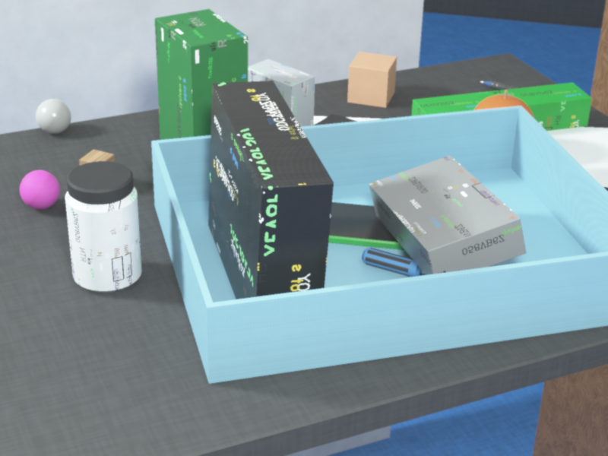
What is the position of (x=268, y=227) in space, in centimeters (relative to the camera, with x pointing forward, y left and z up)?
(91.2, 2.8, 0.0)

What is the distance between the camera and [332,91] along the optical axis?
144.6 centimetres

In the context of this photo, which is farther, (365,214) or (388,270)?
(365,214)

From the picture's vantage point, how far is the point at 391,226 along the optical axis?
110.2 cm

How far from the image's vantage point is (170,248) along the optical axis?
3.573 ft

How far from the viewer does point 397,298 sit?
94.0cm

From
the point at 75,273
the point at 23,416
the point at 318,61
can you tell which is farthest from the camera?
the point at 318,61

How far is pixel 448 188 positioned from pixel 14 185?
1.519ft

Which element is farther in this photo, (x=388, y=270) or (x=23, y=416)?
(x=388, y=270)

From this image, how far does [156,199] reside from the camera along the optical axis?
1.156 m

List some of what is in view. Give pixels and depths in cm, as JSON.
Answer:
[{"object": "ball", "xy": [53, 116], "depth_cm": 130.0}]

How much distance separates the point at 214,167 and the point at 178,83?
0.147 metres

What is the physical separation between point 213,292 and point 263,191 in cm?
17.9

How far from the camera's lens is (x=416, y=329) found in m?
0.961

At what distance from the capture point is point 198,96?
3.829ft

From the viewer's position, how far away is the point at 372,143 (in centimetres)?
120.5

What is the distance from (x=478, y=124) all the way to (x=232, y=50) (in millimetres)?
276

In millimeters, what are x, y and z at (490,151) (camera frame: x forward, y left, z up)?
(1249, -203, 83)
